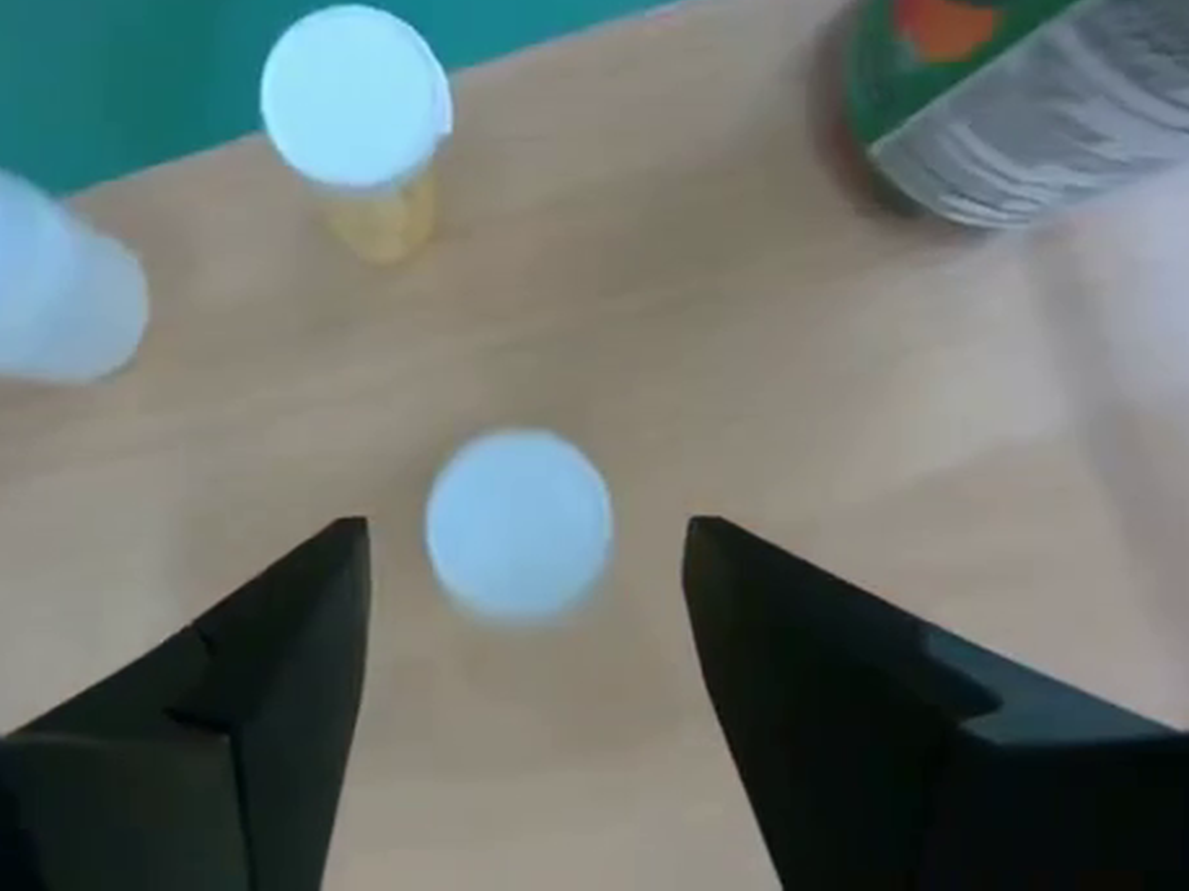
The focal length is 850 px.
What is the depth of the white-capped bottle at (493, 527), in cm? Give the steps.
Physical size ~ 2.5 cm
Edges: (426, 527), (612, 527)
Apparent size = 612 - 426 = 186 px
Depth = focal length * physical size / apparent size = 850 * 2.5 / 186 = 11.4 cm
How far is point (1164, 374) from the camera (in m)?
0.182
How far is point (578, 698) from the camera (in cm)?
17.6
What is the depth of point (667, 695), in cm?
17.6
